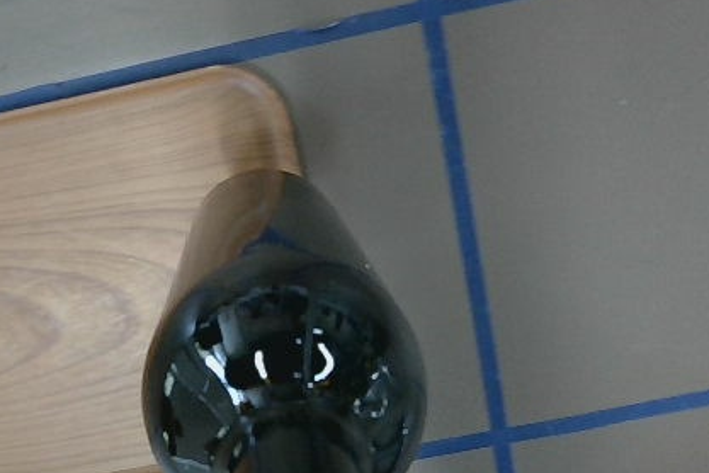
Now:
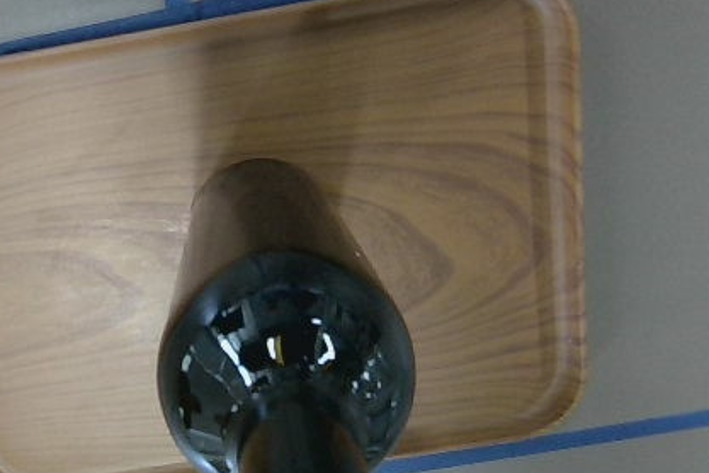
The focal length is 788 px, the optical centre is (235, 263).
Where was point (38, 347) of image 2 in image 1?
out of view
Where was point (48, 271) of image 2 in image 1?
out of view
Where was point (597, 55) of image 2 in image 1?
[315, 130]
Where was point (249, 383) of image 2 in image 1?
moved
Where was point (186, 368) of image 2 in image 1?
moved
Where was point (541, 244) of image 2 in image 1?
hidden
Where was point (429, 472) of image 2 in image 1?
out of view
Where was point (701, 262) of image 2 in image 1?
[437, 301]
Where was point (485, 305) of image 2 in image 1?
hidden
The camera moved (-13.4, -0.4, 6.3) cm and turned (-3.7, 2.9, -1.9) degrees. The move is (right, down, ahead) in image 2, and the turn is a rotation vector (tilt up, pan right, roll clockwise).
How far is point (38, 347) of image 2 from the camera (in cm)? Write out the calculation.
Same point in image 1: out of view, so can't triangulate
Depth ~ 38.6 cm
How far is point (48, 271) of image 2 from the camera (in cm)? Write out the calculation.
Same point in image 1: out of view, so can't triangulate
Depth ~ 37.3 cm
